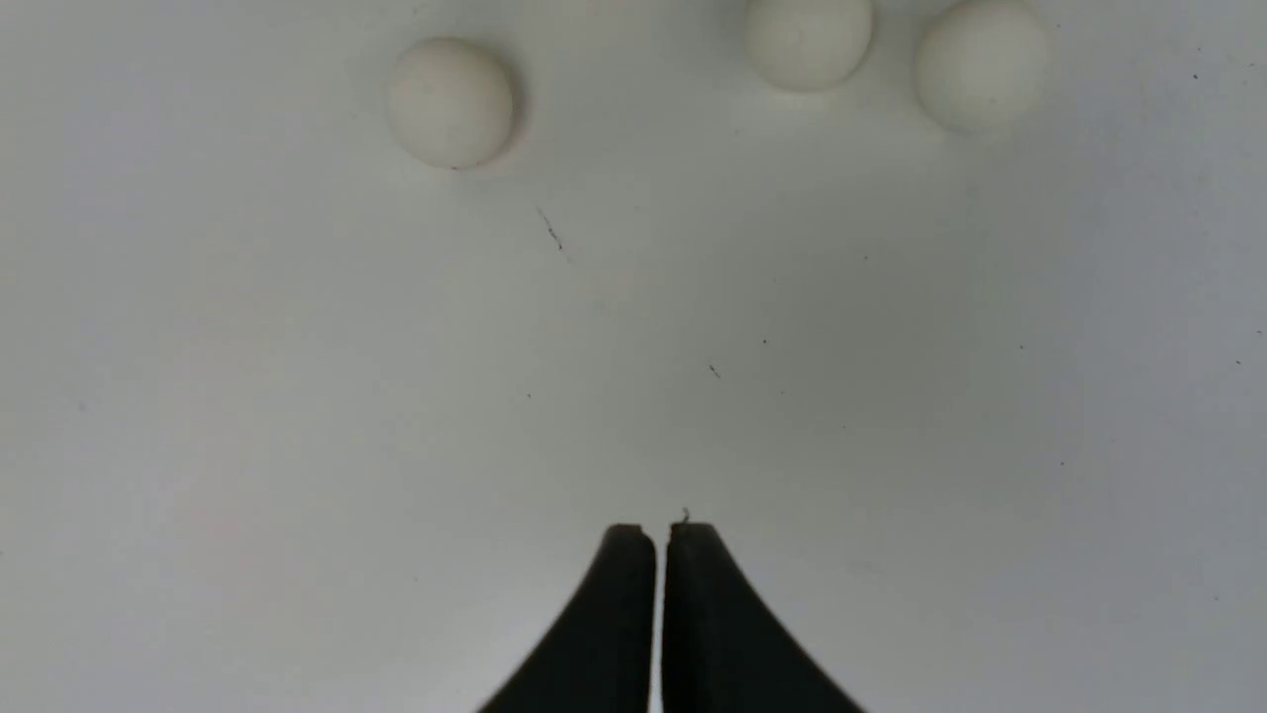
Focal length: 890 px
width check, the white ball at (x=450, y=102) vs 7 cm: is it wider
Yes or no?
no
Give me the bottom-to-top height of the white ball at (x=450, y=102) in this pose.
3.7 cm
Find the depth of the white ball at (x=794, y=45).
26.9 cm
